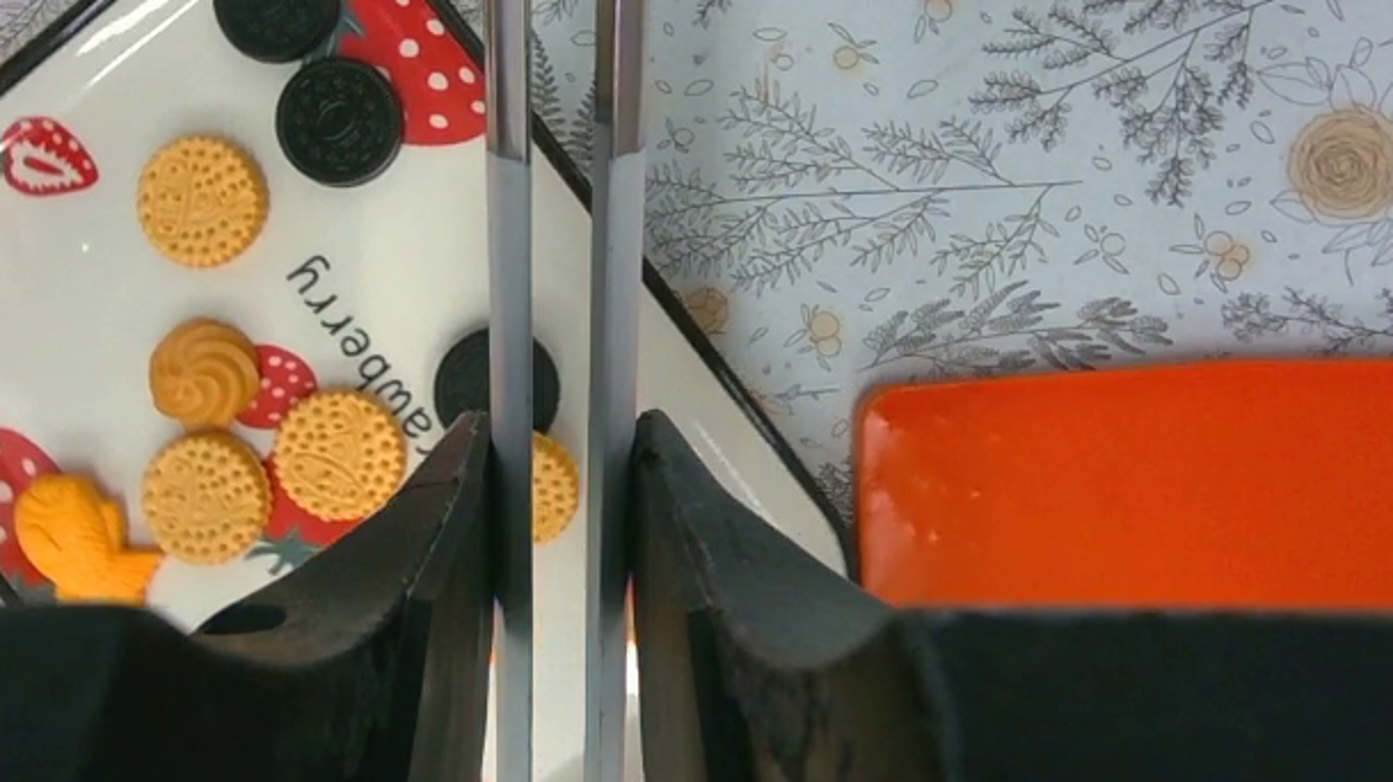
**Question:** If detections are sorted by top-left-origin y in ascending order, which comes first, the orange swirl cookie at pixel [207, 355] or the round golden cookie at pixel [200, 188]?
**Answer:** The round golden cookie.

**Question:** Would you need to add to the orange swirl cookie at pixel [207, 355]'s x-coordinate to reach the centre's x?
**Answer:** Yes.

